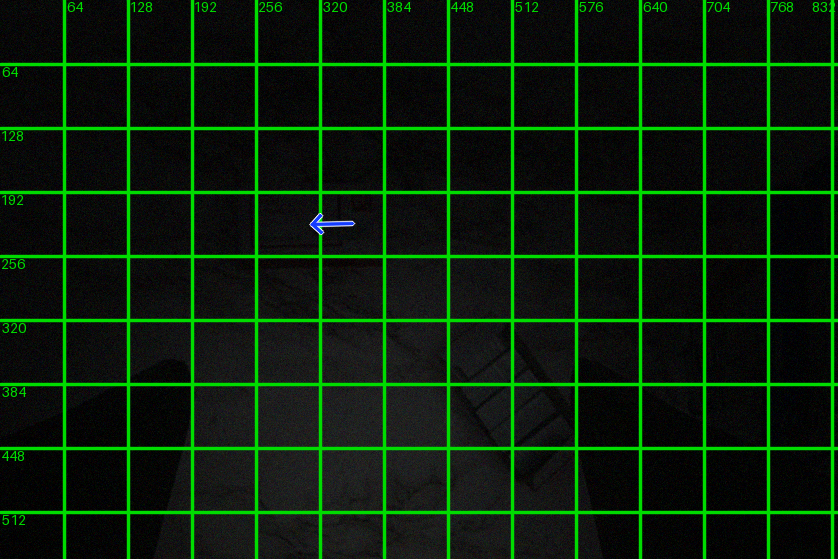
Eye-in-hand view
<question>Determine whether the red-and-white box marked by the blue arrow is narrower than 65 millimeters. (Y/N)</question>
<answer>Y</answer>
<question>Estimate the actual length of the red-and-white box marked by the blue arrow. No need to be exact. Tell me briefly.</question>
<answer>around 67 millimeters</answer>
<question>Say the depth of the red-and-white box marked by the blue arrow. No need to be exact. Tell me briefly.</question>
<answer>Roughly 315 millimeters.</answer>
